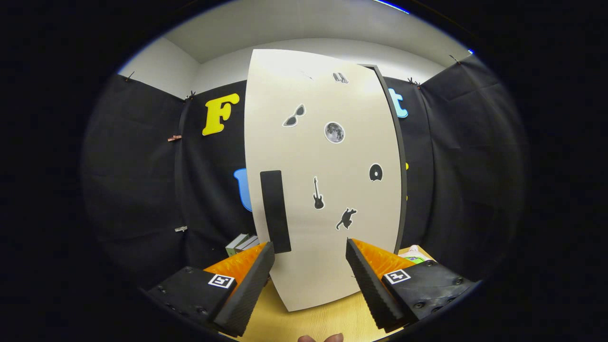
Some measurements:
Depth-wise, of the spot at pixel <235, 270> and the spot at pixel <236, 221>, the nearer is the spot at pixel <235, 270>.
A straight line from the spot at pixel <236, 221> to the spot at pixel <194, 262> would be 62 cm long.
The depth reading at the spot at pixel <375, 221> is 33 cm.
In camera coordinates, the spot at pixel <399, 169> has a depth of 35 cm.
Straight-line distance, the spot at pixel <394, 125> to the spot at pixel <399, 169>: 13 cm.
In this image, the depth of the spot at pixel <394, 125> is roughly 35 cm.
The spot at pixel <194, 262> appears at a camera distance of 78 cm.
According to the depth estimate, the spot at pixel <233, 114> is 85 cm from the camera.
